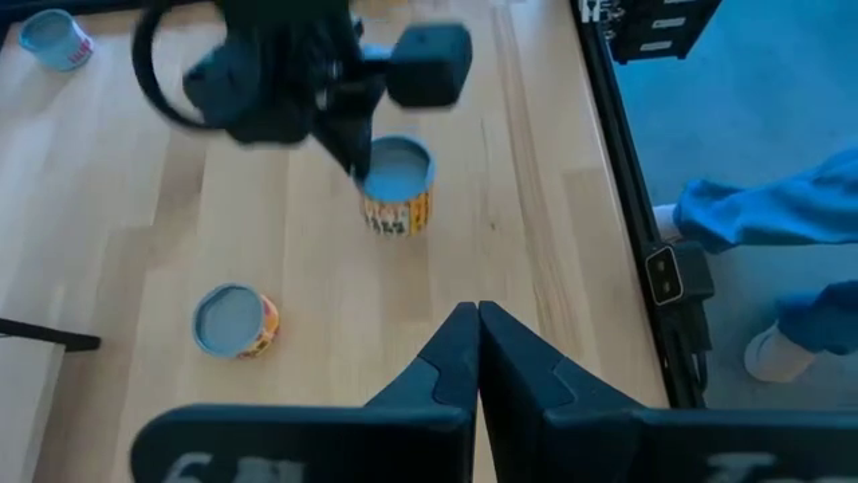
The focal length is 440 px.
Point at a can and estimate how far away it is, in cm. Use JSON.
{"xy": [236, 317], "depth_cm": 37.7}
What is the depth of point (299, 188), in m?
0.450
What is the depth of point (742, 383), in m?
1.085
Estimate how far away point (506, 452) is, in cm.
7.7
